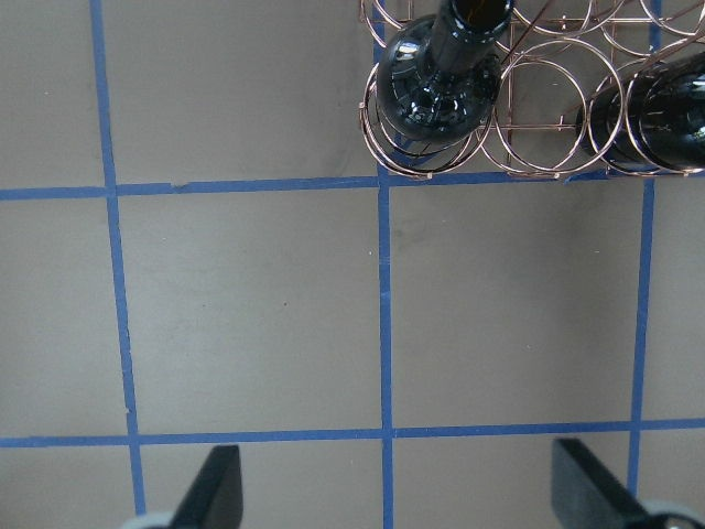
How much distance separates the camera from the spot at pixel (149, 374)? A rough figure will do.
Roughly 48 cm
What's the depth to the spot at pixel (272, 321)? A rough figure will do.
Roughly 47 cm
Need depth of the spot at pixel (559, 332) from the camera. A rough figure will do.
Roughly 47 cm
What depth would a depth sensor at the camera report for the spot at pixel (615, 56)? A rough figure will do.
Roughly 44 cm
